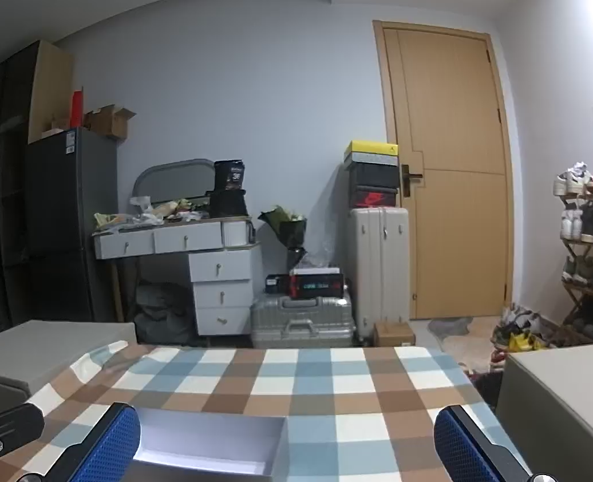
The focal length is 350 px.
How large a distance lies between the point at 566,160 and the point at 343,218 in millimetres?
1494

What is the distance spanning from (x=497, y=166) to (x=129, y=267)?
8.667 ft

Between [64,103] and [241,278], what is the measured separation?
6.938 feet

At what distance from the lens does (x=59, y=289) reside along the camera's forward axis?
188.4 centimetres

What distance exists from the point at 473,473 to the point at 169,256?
7.717ft

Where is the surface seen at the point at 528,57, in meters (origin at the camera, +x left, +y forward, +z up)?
(-1.552, 1.793, 1.341)

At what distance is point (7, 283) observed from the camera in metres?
1.95

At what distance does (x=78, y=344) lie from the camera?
24.08 inches

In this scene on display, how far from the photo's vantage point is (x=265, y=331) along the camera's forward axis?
1.60 m

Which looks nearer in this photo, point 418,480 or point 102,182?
point 418,480

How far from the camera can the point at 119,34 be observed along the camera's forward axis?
2273 mm

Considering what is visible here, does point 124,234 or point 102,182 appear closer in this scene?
point 124,234

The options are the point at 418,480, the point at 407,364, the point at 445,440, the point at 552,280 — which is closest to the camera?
the point at 445,440

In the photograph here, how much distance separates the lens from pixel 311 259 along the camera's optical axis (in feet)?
6.47

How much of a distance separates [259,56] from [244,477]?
2509 millimetres

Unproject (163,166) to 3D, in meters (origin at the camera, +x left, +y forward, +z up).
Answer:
(0.883, 2.237, 0.525)

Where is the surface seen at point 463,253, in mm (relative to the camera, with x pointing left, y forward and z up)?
(-1136, 2228, -52)

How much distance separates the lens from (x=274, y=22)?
221.6 cm

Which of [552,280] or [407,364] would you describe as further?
[552,280]

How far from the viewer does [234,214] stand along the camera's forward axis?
6.270ft

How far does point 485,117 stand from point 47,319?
10.890 feet

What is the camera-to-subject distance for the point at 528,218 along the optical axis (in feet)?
6.87

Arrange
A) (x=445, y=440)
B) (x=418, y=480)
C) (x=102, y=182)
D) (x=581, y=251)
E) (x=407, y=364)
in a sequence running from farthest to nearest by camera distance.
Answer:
(x=102, y=182) > (x=581, y=251) > (x=407, y=364) > (x=418, y=480) > (x=445, y=440)
